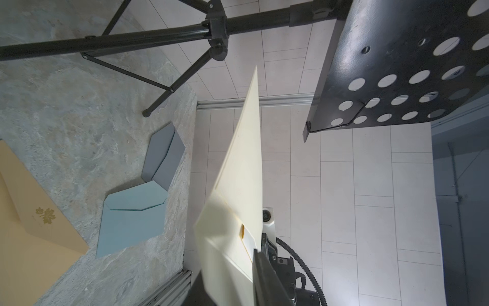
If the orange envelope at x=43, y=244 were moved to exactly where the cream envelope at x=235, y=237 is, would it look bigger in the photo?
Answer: Yes
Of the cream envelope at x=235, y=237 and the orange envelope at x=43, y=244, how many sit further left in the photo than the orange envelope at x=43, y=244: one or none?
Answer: None
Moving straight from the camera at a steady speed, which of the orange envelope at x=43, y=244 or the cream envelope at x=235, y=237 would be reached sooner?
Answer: The cream envelope
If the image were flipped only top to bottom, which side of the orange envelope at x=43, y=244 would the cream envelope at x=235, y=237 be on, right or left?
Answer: Right
